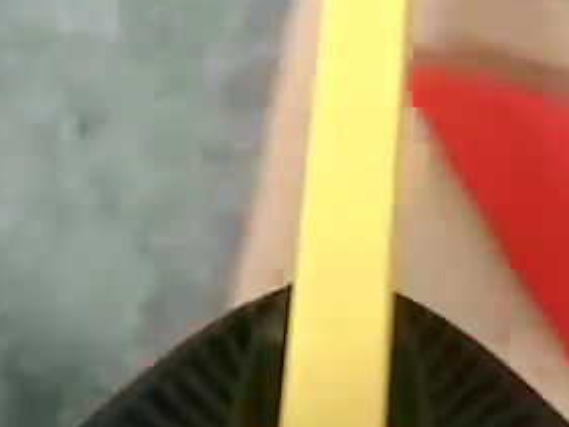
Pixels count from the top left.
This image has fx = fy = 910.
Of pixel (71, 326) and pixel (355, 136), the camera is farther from pixel (71, 326).
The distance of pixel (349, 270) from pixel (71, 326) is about 6.7 centimeters.
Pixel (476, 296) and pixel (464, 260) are 0.6 centimeters apart.
